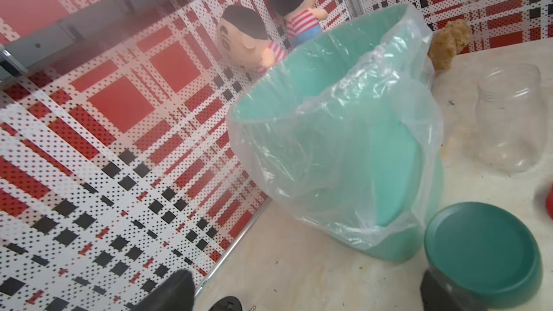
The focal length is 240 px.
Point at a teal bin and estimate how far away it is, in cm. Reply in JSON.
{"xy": [335, 126], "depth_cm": 18.1}
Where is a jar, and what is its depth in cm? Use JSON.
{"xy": [511, 111], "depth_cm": 29.5}
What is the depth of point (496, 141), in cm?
33.3
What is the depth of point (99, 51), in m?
0.39
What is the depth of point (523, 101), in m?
0.28
